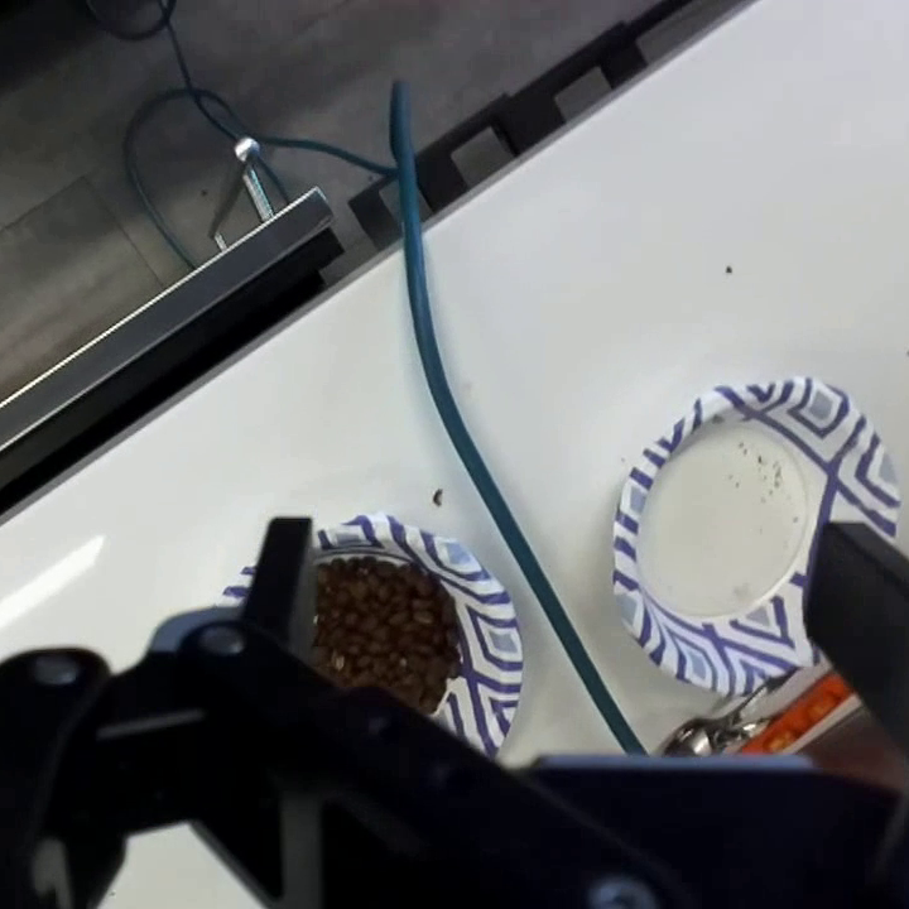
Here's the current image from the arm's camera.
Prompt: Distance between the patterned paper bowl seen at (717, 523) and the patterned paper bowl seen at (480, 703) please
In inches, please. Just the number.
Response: 6.1

